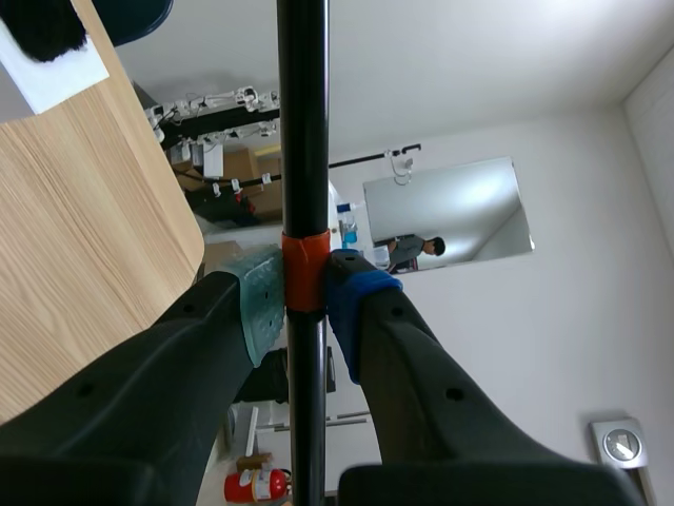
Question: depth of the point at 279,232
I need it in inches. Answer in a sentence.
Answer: The range from the camera to the point at 279,232 is 92 in.

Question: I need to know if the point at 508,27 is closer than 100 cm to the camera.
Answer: no

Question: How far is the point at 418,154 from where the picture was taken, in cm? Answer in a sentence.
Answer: The distance between the lens and the point at 418,154 is 266 cm.

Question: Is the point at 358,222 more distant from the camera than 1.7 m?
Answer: yes

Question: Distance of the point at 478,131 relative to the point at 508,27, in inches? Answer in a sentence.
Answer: Taking depth into account, the point at 508,27 and the point at 478,131 are 35 in apart.

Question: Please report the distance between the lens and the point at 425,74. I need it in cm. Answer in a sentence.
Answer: Seen from the camera, the point at 425,74 lies at a depth of 202 cm.

